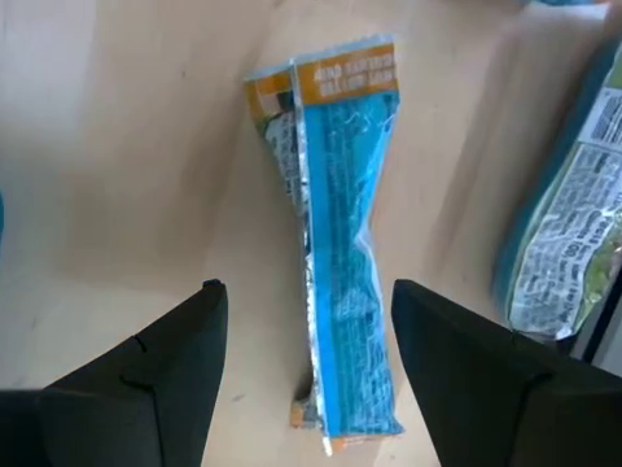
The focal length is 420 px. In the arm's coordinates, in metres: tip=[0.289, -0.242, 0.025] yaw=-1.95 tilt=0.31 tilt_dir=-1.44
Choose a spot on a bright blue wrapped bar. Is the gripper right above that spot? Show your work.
Bright blue wrapped bar: pixel (340, 247)
Where the gripper would land: (307, 292)
Error right in the picture ≈ 0.009 m
Error up in the picture ≈ 0.013 m
Picture right, in the arm's axes = (cos(yaw), sin(yaw)) = (cos(-1.95), sin(-1.95)) = (-0.370, -0.929)
Picture up, in the arm's axes = (-sin(yaw), cos(yaw)) = (0.929, -0.370)
Move = error right · picture right + error up · picture up = 0.009 · (-0.370, -0.929) + 0.013 · (0.929, -0.370) = (0.009, -0.013) m
Target = tip + move = (0.289, -0.242) + (0.009, -0.013) = (0.298, -0.255) m
Distance to move = √(0.009² + (-0.013)²) = 0.016 m
Lined up (within 0.02 m)? 0.016 < 0.02, so yes
